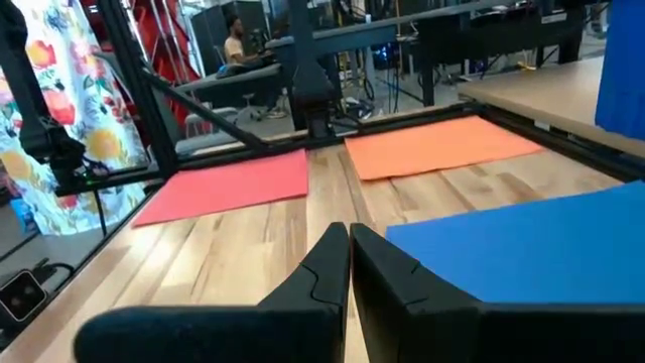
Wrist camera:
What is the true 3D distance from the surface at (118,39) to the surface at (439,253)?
708mm
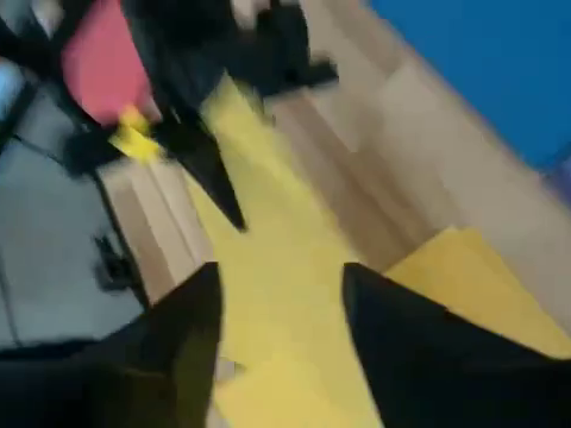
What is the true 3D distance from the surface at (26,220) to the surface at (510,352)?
2655mm
